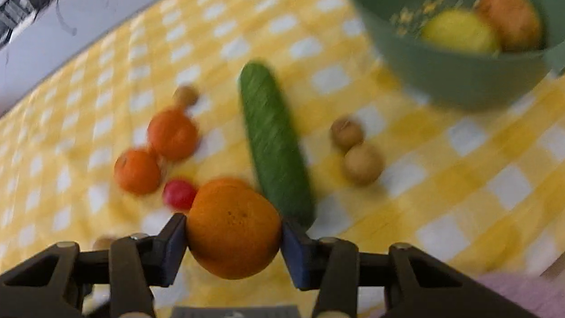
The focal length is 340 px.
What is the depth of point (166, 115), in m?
0.29
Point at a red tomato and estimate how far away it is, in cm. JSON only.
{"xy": [179, 194], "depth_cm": 25.8}
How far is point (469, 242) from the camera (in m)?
0.17
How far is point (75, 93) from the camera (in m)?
0.48
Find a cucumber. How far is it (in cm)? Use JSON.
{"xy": [276, 147], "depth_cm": 22.7}
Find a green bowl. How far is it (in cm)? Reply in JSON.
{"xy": [460, 83], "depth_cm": 17.5}
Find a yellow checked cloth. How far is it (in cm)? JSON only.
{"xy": [466, 164], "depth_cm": 19.3}
